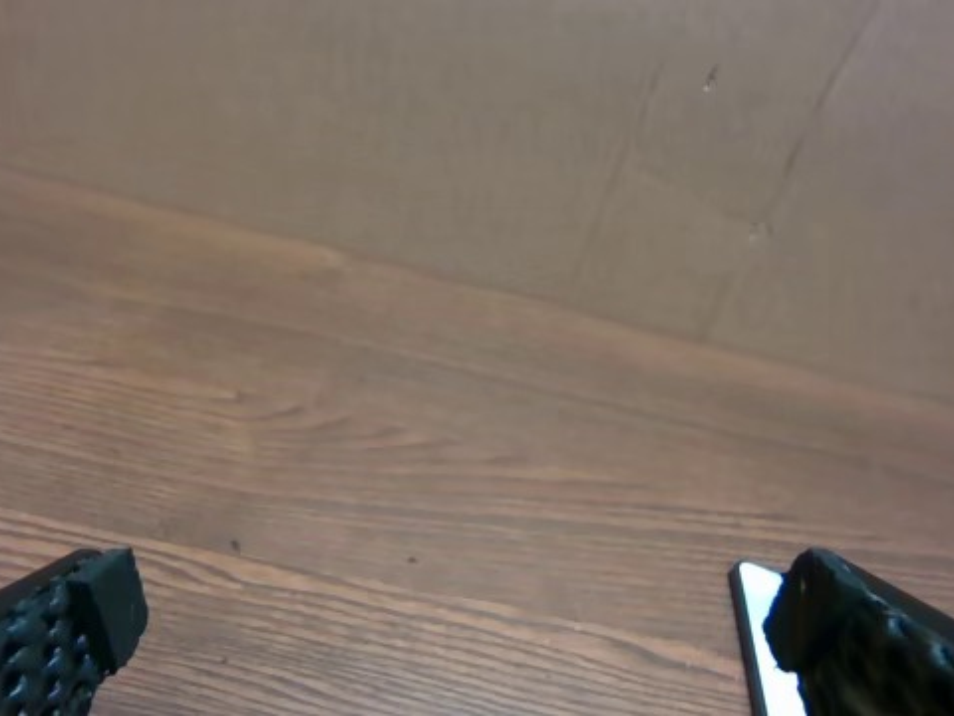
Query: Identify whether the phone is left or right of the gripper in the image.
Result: right
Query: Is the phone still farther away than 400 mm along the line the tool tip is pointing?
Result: no
